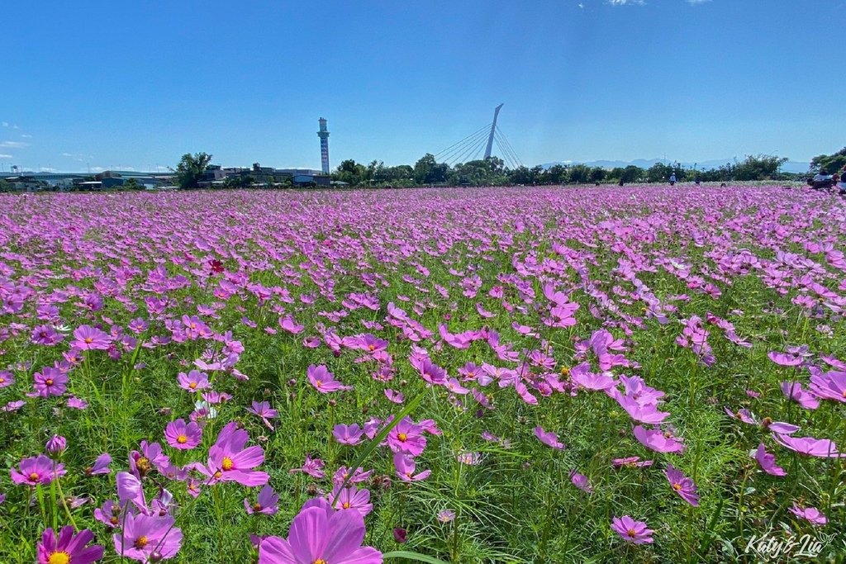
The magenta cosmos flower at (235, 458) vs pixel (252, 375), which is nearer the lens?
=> the magenta cosmos flower at (235, 458)
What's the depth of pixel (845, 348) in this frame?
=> 78.5 centimetres
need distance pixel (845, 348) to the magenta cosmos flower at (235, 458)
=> 83.7 centimetres
